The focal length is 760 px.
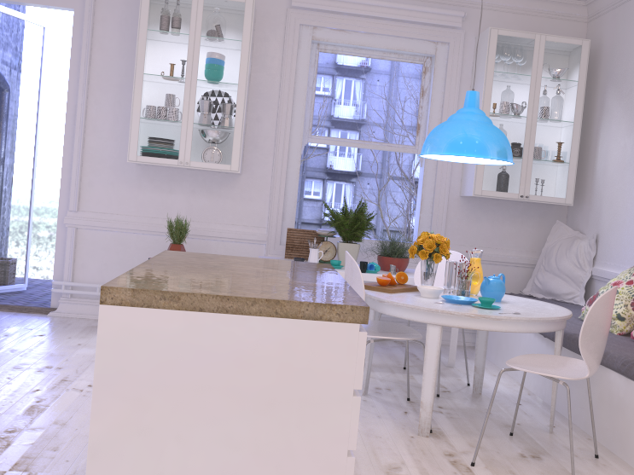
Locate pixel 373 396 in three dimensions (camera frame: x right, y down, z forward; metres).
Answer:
(0.32, 0.91, 4.33)

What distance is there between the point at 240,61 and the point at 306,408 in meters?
4.17

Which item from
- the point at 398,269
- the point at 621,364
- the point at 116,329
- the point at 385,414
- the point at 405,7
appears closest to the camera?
the point at 116,329

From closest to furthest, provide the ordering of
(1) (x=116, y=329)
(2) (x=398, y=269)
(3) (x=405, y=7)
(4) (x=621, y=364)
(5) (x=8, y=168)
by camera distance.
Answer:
(1) (x=116, y=329)
(4) (x=621, y=364)
(2) (x=398, y=269)
(3) (x=405, y=7)
(5) (x=8, y=168)

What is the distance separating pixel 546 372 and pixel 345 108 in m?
3.50

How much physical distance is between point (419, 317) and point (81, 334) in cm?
276

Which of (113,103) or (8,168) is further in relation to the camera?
(8,168)

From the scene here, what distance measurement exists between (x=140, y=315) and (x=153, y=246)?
14.1 ft

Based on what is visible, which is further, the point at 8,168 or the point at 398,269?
the point at 8,168

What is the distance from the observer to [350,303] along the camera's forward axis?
193 centimetres

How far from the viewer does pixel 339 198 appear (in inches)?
374

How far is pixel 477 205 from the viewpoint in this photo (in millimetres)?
6232

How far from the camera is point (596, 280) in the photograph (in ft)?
18.5

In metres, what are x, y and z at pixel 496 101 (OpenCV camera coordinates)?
(1.39, -1.05, 5.79)

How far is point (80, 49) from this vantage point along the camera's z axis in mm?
6001

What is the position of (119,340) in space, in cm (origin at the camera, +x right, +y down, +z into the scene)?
(-48, 25, 186)

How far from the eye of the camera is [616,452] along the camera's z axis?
359 cm

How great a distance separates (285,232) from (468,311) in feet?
9.15

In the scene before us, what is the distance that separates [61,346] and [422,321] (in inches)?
99.8

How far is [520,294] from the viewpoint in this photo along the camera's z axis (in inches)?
237

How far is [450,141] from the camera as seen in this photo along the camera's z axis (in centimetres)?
422

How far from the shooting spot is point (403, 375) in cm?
494

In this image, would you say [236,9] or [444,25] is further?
[444,25]
